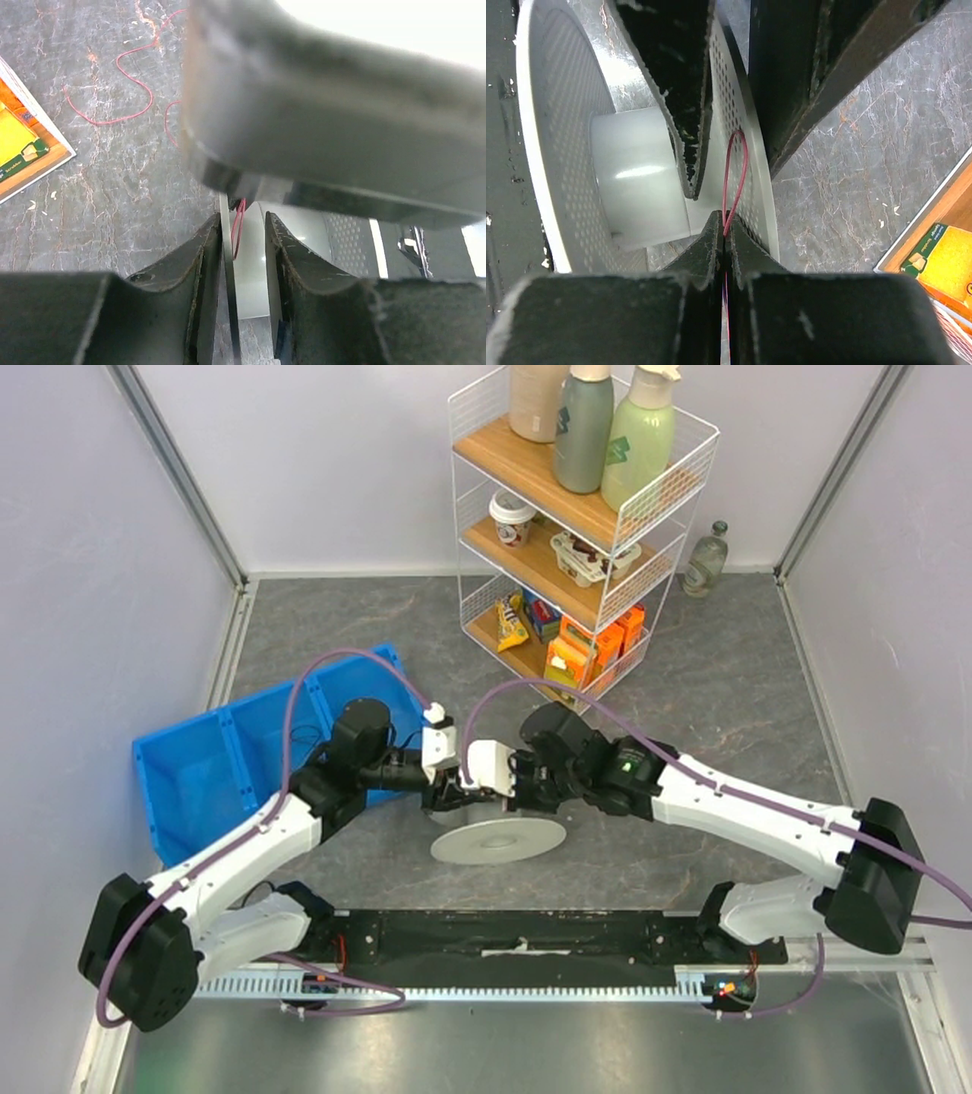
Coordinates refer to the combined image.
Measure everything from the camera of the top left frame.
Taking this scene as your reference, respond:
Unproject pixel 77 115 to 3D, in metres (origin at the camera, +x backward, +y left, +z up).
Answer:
(-0.399, 0.231, 0.092)

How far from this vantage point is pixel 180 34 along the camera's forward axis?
0.477m

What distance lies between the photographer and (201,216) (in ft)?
1.102

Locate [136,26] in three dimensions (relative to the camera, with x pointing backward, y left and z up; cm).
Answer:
(-48.3, 18.3, 25.6)

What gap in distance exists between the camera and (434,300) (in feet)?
0.104

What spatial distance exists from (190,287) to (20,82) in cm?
49.8

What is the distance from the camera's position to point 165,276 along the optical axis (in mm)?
76

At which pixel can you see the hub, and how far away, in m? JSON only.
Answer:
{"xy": [251, 258], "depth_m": 0.308}

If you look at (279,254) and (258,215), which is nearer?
(279,254)

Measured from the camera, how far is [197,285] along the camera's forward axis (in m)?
0.077

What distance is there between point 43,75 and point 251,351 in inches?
18.23

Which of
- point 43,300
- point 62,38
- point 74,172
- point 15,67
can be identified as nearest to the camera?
point 43,300

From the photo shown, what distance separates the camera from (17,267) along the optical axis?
0.308 meters

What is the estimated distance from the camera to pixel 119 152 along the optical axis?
373 millimetres

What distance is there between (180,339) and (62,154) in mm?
371

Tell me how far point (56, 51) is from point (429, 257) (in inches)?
23.01

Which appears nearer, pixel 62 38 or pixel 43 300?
pixel 43 300

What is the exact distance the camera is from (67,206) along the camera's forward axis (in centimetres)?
33.9
